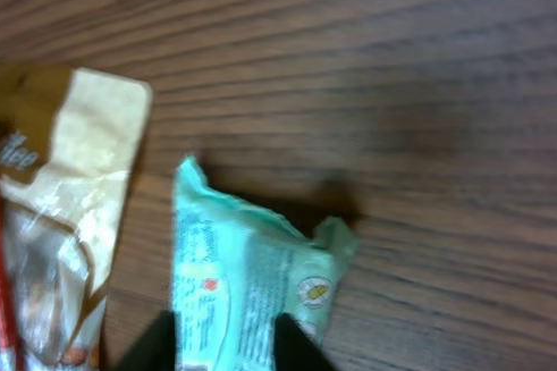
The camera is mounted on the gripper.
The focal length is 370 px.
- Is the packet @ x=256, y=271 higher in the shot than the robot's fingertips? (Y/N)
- Y.
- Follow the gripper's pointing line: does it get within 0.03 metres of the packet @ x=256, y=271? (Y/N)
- Y
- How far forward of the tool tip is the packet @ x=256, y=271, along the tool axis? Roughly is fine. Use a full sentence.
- The along-axis distance from the fingertips to the packet @ x=256, y=271 works out to 0.04 metres.
